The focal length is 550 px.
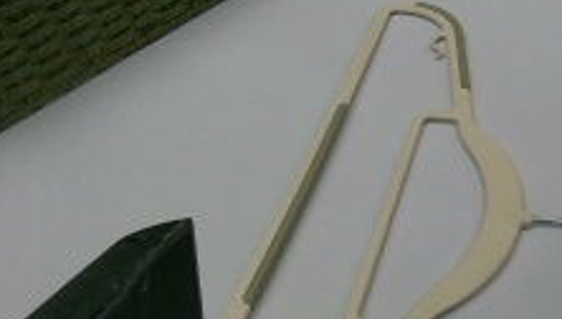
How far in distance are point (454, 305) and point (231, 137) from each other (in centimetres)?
18.8

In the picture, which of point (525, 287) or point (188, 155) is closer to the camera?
point (525, 287)

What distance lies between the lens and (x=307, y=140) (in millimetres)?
341

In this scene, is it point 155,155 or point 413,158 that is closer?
point 413,158

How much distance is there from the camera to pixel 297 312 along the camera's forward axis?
25.0 cm

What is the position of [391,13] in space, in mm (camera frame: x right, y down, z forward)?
(86, -112, 428)

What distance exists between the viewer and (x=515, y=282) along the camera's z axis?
22.9 cm

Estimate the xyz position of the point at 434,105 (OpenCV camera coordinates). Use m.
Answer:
(0.096, -0.034, 0.336)

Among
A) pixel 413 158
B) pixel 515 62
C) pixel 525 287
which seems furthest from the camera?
pixel 515 62

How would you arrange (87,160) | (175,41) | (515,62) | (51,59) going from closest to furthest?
(515,62) → (87,160) → (51,59) → (175,41)

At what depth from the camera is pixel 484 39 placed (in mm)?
374

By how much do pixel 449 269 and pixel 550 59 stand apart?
18.0 centimetres

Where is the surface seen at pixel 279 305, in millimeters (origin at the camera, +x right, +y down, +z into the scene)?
(0, 68, 256)

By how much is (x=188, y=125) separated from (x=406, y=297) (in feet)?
0.67

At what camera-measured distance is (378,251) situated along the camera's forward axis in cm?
26.2

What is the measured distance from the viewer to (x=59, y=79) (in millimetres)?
449

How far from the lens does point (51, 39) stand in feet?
1.43

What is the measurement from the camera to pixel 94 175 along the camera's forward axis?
369mm

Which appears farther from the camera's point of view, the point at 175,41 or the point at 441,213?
the point at 175,41

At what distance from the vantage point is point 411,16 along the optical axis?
1.381ft

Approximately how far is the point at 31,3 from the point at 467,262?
0.34 metres

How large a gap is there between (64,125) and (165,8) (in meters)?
0.13

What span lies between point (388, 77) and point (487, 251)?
0.16 meters
